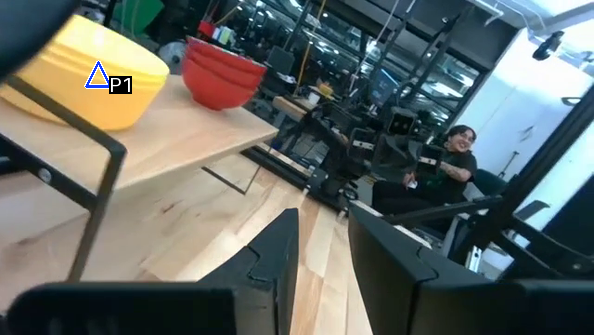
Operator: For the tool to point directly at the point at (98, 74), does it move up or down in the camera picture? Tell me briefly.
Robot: The answer is up.
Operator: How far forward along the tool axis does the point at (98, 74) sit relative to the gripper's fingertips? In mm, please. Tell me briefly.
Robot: 108 mm from the fingertips.
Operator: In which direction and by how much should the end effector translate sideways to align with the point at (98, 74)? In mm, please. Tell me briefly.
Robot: 143 mm to the left.
